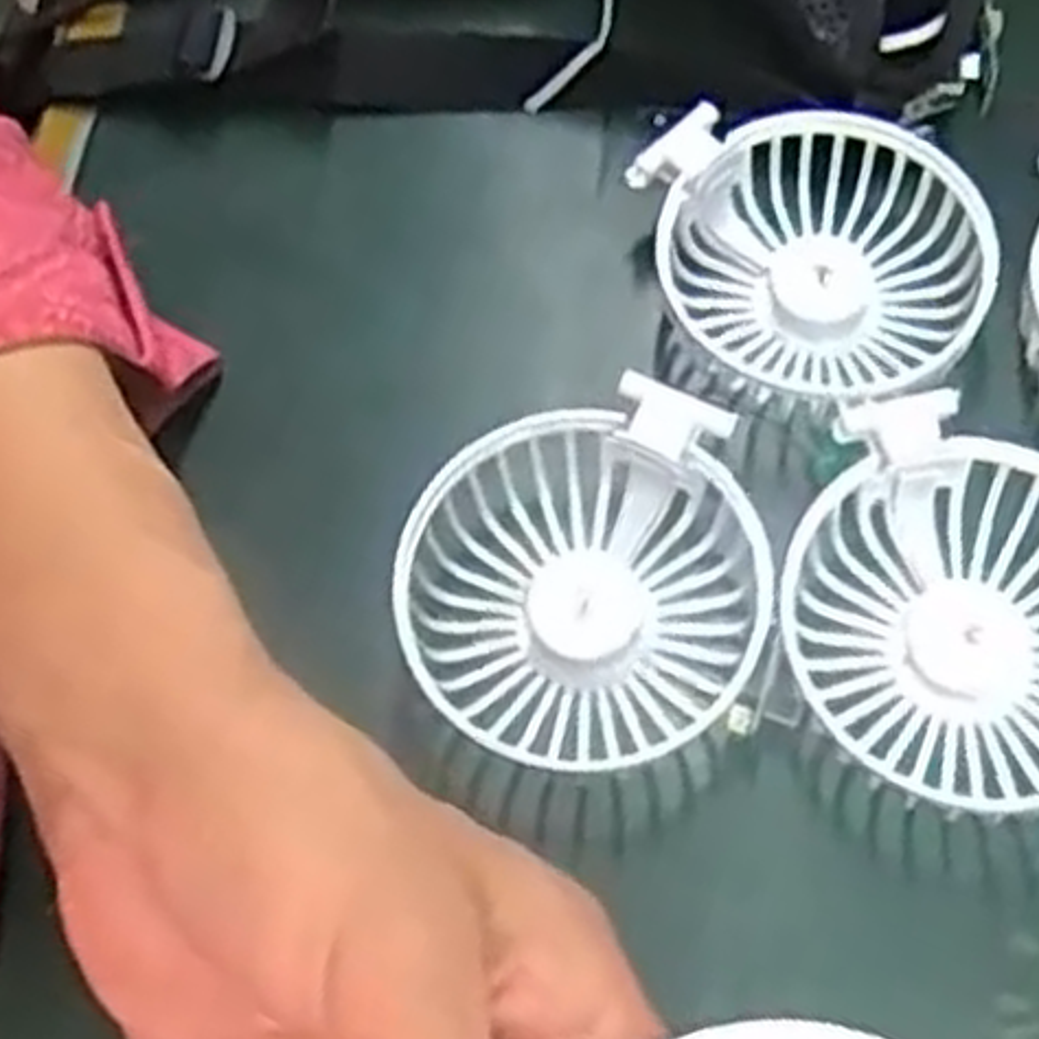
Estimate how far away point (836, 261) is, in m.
0.410
